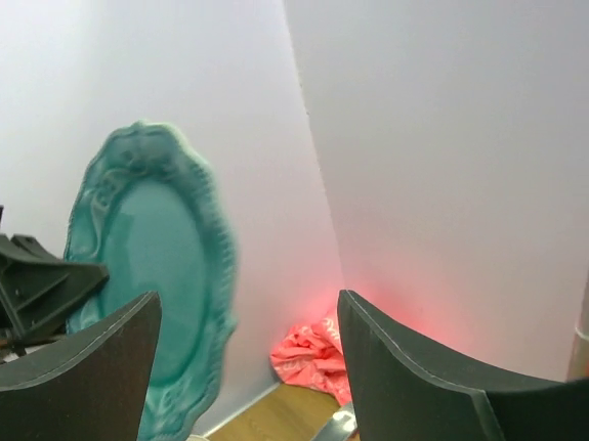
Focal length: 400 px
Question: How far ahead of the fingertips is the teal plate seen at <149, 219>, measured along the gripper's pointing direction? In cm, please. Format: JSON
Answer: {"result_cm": 10.8}

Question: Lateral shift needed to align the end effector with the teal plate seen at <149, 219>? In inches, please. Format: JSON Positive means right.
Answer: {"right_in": -2.8}

